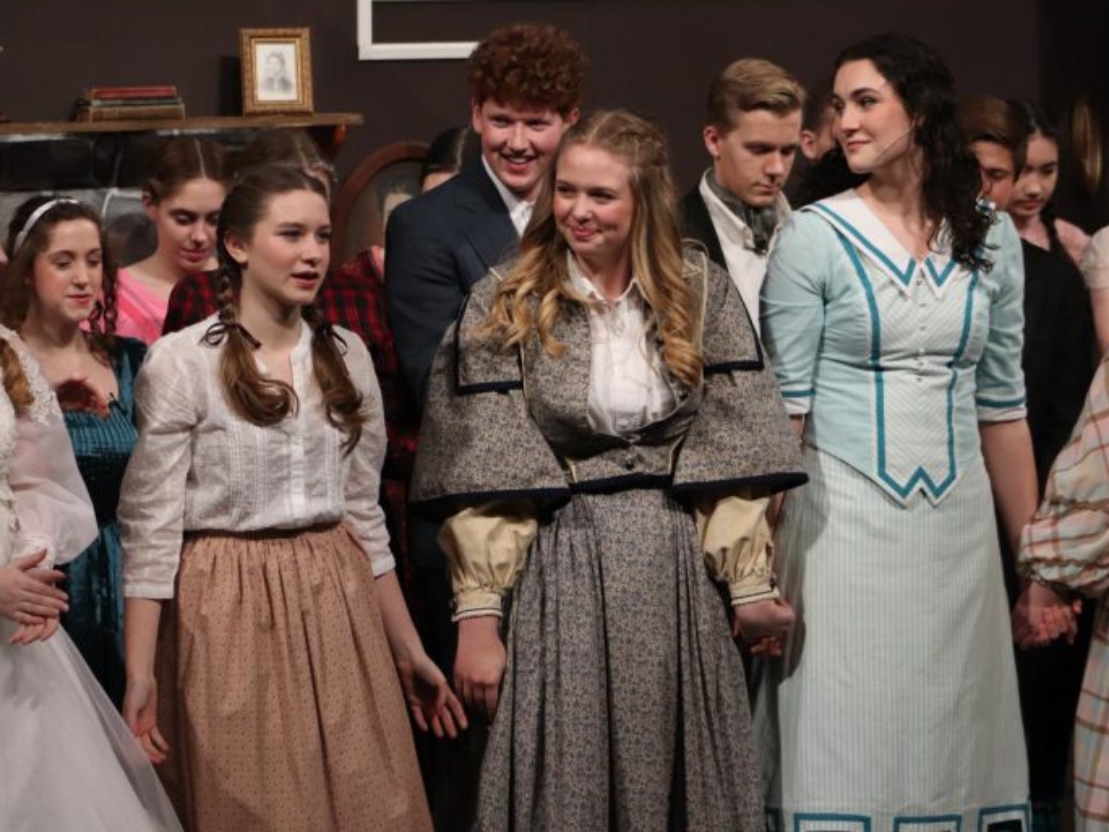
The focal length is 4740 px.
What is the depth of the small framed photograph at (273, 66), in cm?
1373.4
